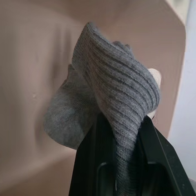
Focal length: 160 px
Of the pair the point at <51, 32> and the point at <80, 62>, the one farther out is the point at <51, 32>.
From the look of it, the bunched grey sock at <116, 87> is 6.6 centimetres from the camera.
The additional distance from the camera to the point at <188, 13>, beyond the point at <42, 79>, is 28.4 centimetres.
As the crow flies, the point at <42, 79> to the point at <111, 103> is 11.4 centimetres.
The distance between the camera and the point at <142, 114> comes out to 6.7 centimetres.
The distance from the camera to the point at <111, 103> is 6.6 centimetres.
The camera sees the point at <84, 45> at a depth of 8.5 centimetres.
